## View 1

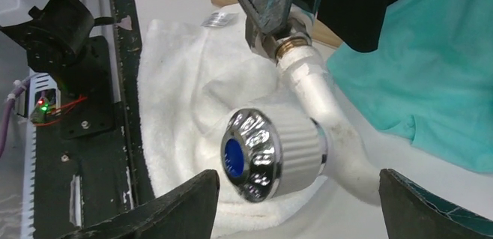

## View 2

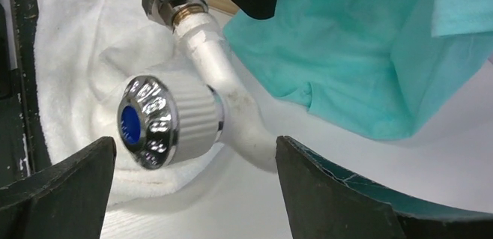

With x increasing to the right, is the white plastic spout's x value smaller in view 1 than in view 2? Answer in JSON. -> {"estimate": "no"}
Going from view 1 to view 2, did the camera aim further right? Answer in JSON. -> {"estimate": "yes"}
